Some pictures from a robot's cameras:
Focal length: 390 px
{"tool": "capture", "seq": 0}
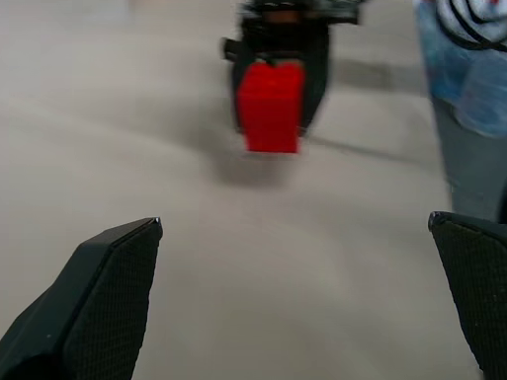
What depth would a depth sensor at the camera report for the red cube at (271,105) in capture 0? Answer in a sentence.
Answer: The camera is separated from the red cube at (271,105) in capture 0 by 195 mm.
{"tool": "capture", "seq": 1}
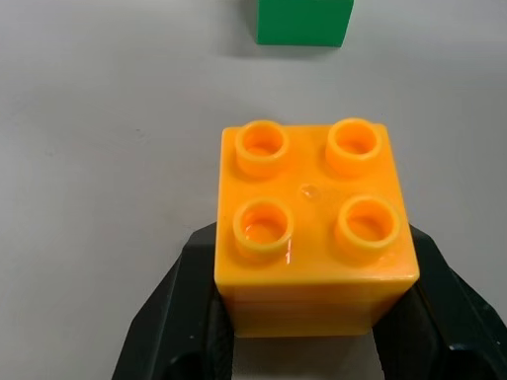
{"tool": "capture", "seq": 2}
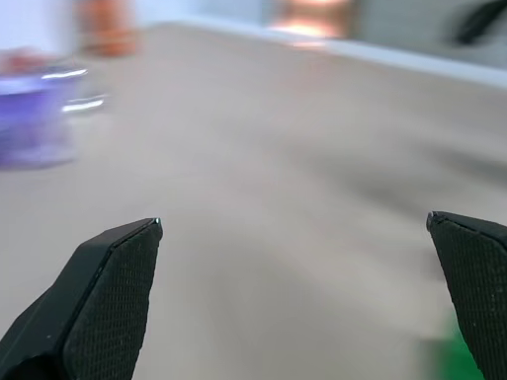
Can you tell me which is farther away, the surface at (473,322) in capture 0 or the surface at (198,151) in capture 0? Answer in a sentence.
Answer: Between the surface at (473,322) in capture 0 and the surface at (198,151) in capture 0, the one lying at greater depth is the surface at (198,151) in capture 0.
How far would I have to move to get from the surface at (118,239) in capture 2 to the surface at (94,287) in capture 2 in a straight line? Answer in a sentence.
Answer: The surface at (118,239) in capture 2 and the surface at (94,287) in capture 2 are 16 mm apart.
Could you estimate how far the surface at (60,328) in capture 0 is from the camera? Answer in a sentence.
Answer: The camera's distance to the surface at (60,328) in capture 0 comes out to 58 mm.
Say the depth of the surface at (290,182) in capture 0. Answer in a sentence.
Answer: The range from the camera to the surface at (290,182) in capture 0 is 239 mm.
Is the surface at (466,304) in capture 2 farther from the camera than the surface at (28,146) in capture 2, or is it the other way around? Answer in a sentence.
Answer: Looking at the surface at (466,304) in capture 2 and the surface at (28,146) in capture 2, the one further back is the surface at (28,146) in capture 2.
